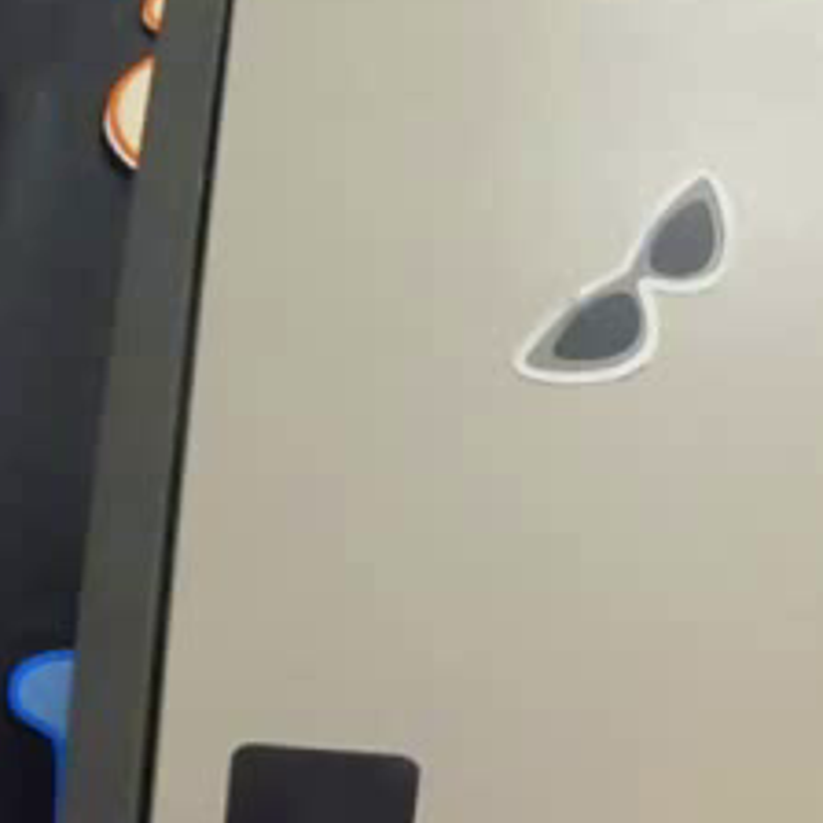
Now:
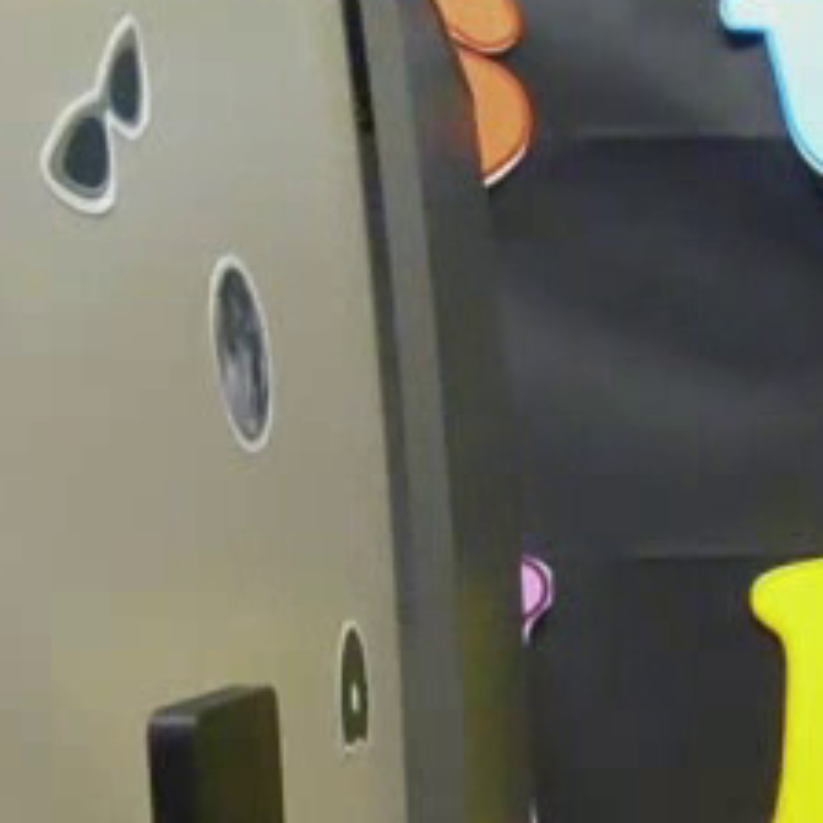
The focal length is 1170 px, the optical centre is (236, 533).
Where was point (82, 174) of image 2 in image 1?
moved
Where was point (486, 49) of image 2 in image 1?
hidden
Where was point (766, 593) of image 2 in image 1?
out of view
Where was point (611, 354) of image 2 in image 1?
out of view
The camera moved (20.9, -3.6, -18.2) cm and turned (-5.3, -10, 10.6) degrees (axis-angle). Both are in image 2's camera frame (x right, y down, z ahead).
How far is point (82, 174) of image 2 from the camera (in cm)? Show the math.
Match in image 1: it moved, so can't triangulate
Depth by eye ≈ 15.8 cm
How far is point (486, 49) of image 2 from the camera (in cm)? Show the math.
Match in image 1: hidden, so can't triangulate
Depth by eye ≈ 84.8 cm
